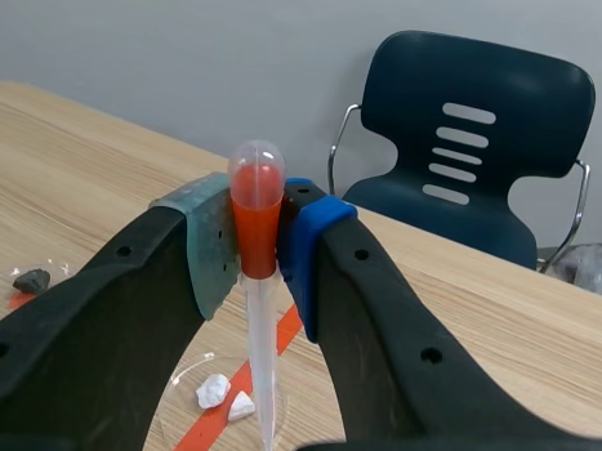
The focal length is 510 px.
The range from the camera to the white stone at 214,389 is 14 inches.
